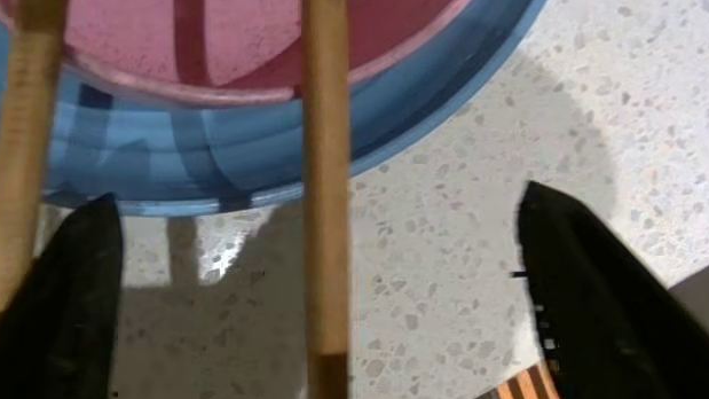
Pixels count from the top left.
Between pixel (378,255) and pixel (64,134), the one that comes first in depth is pixel (64,134).
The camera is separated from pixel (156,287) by 7.0 inches.
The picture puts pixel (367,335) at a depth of 7.7 inches.
